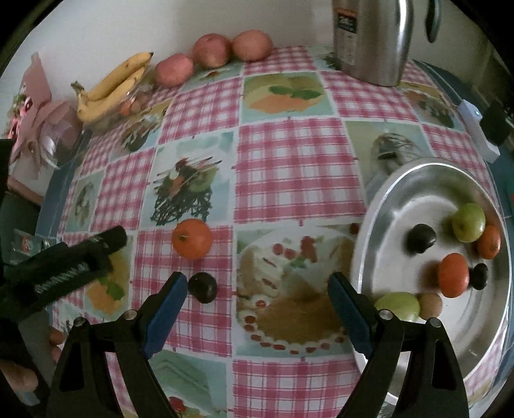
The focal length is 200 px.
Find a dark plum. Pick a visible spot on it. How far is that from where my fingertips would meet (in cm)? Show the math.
Where the fingertips would meet: at (257, 275), depth ≈ 12.9 cm
Dark plum: at (203, 286), depth ≈ 15.4 cm
Ahead = object depth - fingertip depth = 15.4 - 12.9 = 2.5 cm
Right of the fingertips ≈ -4.5 cm
Down from the fingertips ≈ 1.9 cm
Distance = √(ahead² + right² + down²) = √(2.5² + (-4.5)² + 1.9²) = 5.5 cm
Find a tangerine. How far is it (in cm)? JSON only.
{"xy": [191, 239], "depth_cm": 15.9}
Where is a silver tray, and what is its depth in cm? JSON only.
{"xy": [379, 205], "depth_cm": 13.0}
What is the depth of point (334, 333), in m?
0.137
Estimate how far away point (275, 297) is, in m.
0.158
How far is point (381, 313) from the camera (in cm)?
6.7
